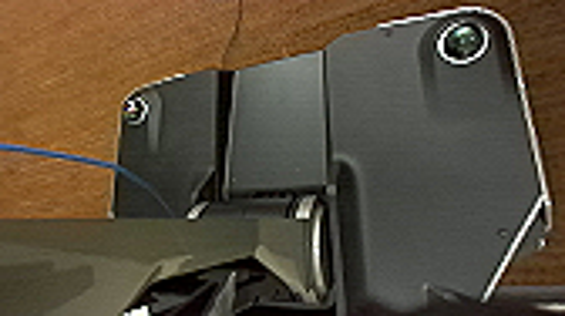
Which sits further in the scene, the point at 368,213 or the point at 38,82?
the point at 38,82

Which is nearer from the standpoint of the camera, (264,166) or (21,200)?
(264,166)

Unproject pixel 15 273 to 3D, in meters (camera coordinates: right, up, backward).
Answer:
(-0.106, -0.046, -0.121)

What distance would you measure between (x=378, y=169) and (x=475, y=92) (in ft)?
0.49

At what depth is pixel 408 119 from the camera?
0.39m

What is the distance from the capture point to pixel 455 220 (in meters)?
0.36

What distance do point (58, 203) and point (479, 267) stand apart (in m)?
1.18

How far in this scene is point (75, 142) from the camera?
100.4 centimetres

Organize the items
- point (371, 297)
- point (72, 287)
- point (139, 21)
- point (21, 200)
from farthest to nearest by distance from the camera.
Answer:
1. point (21, 200)
2. point (139, 21)
3. point (371, 297)
4. point (72, 287)

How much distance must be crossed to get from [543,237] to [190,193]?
1.516ft

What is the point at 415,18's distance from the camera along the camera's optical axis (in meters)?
0.41

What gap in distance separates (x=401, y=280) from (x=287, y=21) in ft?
2.03

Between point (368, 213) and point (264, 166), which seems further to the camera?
point (264, 166)

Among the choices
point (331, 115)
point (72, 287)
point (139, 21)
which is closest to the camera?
point (72, 287)

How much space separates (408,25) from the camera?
0.41 metres

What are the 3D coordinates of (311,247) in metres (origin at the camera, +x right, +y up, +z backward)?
(0.031, -0.096, -0.326)

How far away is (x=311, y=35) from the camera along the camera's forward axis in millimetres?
708

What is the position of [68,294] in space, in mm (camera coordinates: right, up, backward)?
(-94, -60, -134)

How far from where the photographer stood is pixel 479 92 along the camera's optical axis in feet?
1.21

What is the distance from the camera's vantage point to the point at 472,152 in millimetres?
368

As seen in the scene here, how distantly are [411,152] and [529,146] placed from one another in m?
0.12

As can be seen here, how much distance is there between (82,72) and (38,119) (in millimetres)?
216

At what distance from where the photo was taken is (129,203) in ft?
1.79
